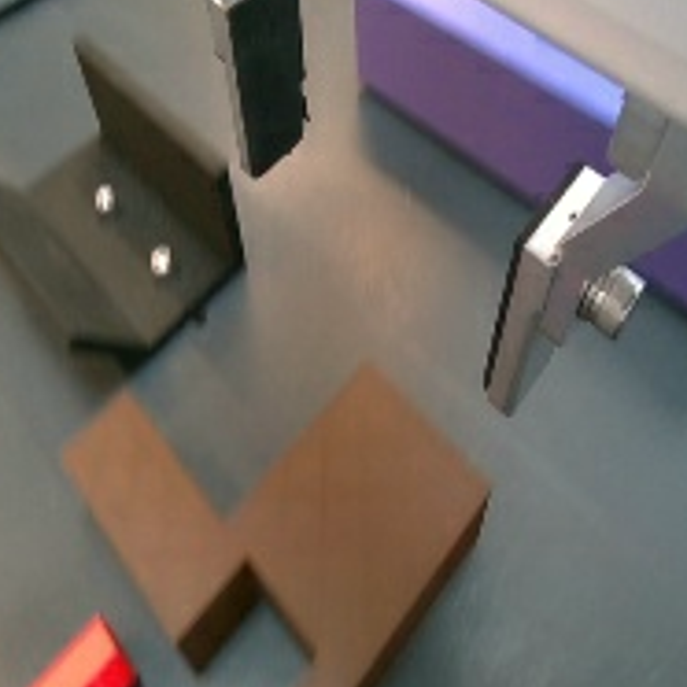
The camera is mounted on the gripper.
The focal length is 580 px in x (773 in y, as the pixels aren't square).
Could you work out the distance between pixel (626, 559) and pixel (186, 555)? Use metres.
Answer: approx. 0.159 m
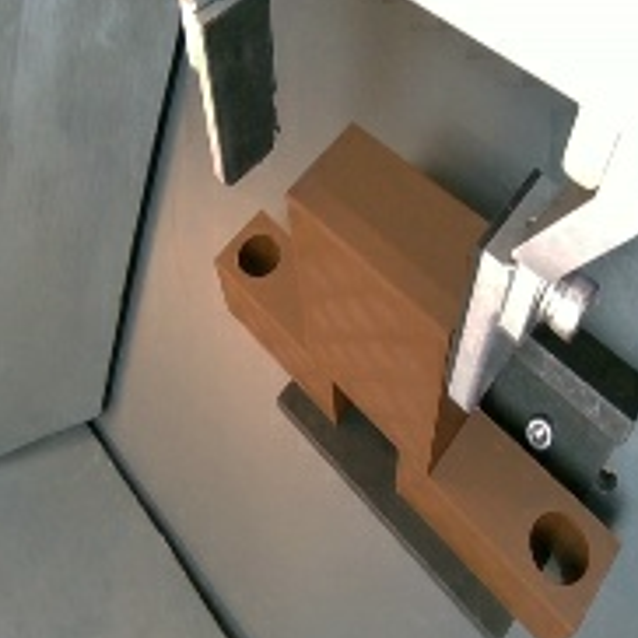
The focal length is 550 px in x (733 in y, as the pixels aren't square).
Could you work out the distance between pixel (545, 313) and pixel (180, 510)? Use metres.
Answer: approx. 0.299 m
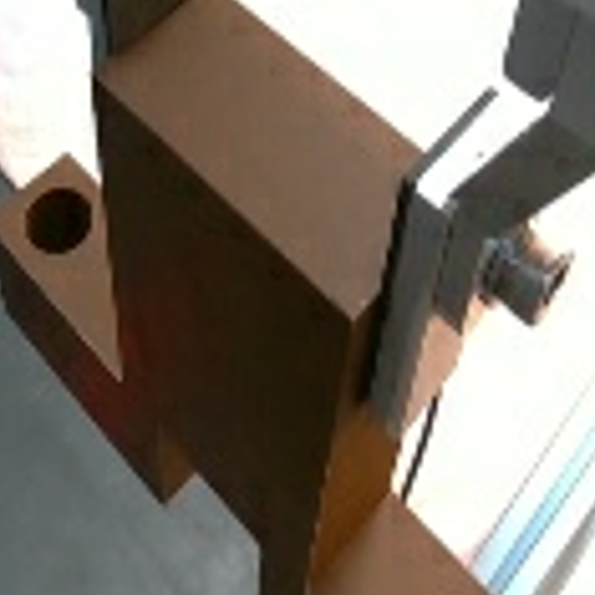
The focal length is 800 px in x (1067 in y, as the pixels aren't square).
Could you work out the distance between pixel (287, 353) and pixel (205, 394)? Use metres.
Answer: approx. 0.037 m
